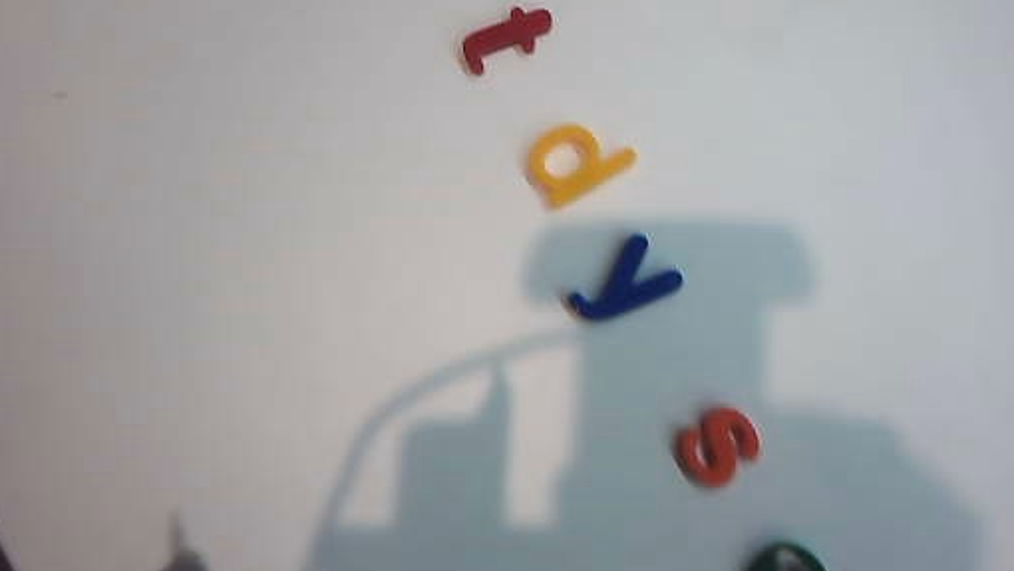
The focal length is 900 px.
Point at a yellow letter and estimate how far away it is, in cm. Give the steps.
Position in the image: (593, 168)
Endpoints: (559, 125), (594, 185)
Size in the image = √((594 - 559)² + (185 - 125)²) = 69 px
Physical size ≈ 2.3 cm
Depth = focal length × physical size / size in the image = 900 × 2.3 / 69 = 30.0 cm
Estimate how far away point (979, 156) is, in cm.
29.5
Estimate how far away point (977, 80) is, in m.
0.30
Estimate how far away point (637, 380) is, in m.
0.28
